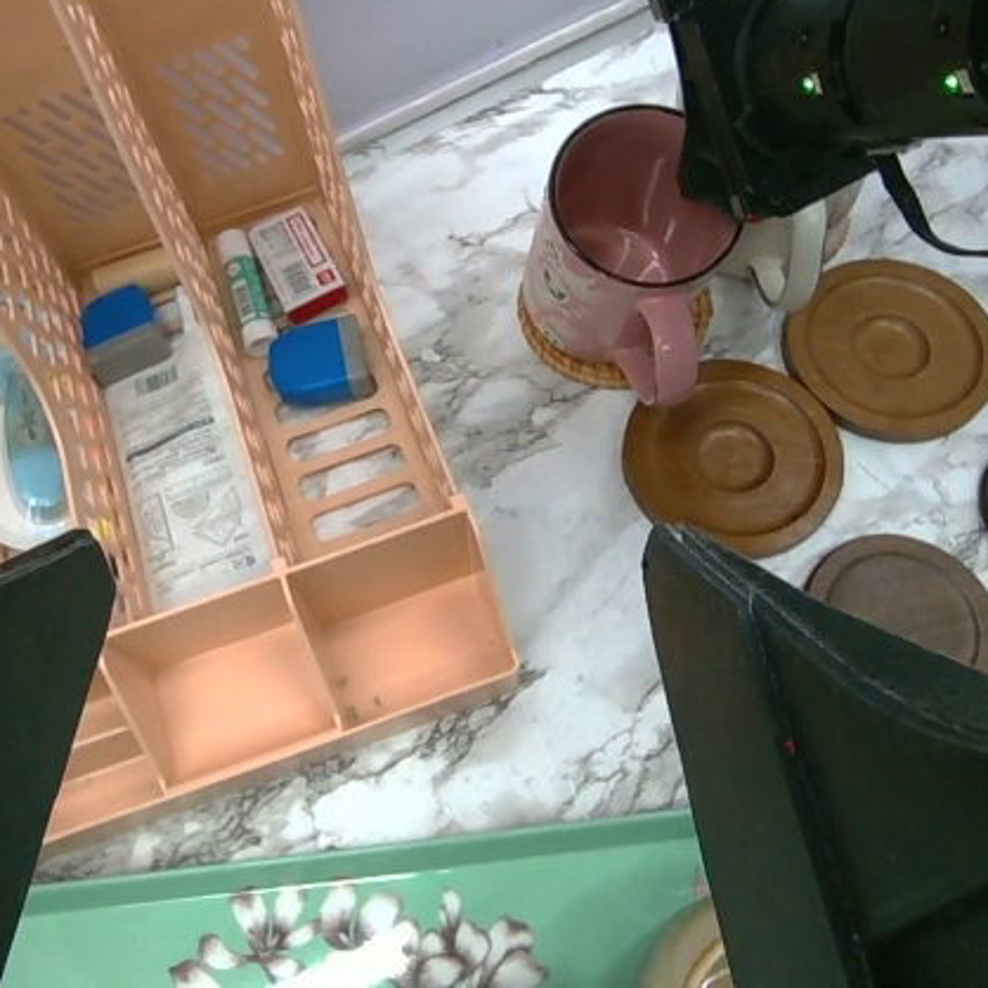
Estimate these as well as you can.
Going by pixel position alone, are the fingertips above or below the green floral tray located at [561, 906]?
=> above
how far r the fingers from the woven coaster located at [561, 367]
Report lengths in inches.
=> 14.8
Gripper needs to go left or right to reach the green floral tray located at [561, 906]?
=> right
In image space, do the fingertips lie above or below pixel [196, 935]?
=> above
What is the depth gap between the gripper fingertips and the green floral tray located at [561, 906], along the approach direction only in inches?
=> 0.6
